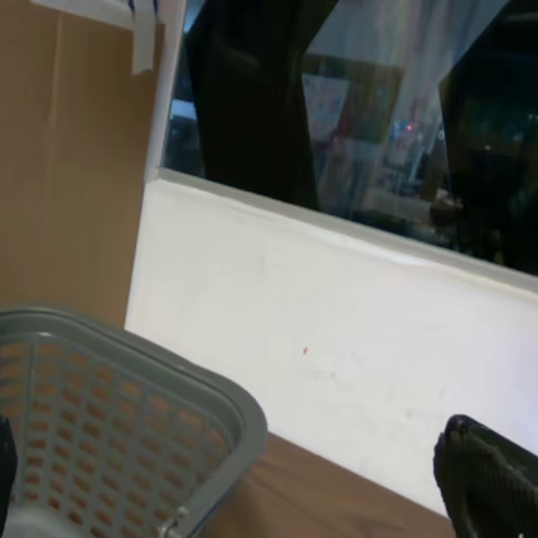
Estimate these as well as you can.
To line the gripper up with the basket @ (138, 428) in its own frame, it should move 3.3 in to the left and 10.8 in down.
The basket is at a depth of 18.6 in.
